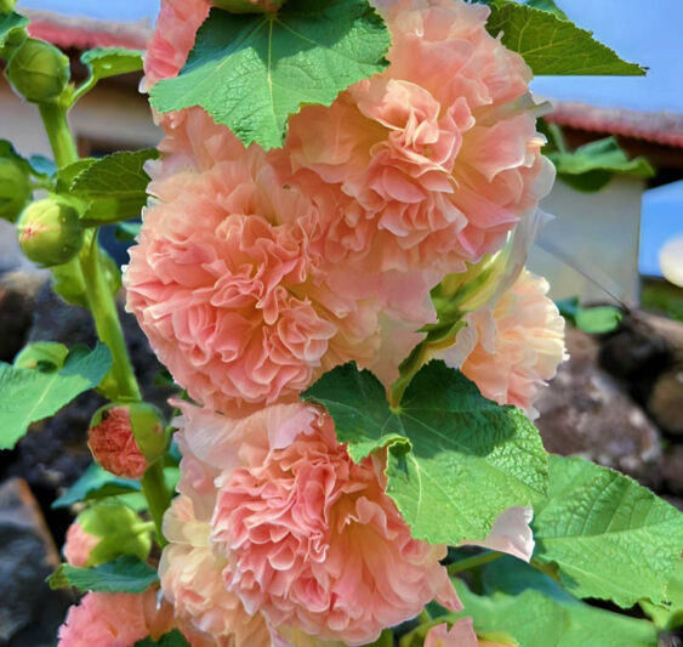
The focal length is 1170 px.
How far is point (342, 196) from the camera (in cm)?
39.3
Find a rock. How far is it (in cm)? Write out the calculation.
Position in the image: (597, 415)
Opposite edges: (559, 369), (653, 486)
Apparent size = √((653 - 559)² + (486 - 369)²) = 150 px
Actual size ≈ 21.1 cm
Distance from the camera = focal length × actual size / apparent size = 1170 × 21.1 / 150 = 164.6 cm
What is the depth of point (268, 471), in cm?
40.5
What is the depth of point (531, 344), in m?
0.460
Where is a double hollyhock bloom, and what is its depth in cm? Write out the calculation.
Position in the image: (291, 532)
Opposite edges: (182, 471), (459, 607)
Apparent size = √((459 - 182)² + (607 - 471)²) = 309 px
Actual size ≈ 10.6 cm
Distance from the camera = focal length × actual size / apparent size = 1170 × 10.6 / 309 = 40.1 cm
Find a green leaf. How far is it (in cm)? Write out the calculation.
Position in the image: (438, 449)
Opposite edges: (319, 381), (538, 498)
Apparent size = √((538 - 319)² + (498 - 381)²) = 248 px
Actual size ≈ 8.3 cm
Distance from the camera = focal length × actual size / apparent size = 1170 × 8.3 / 248 = 39.2 cm
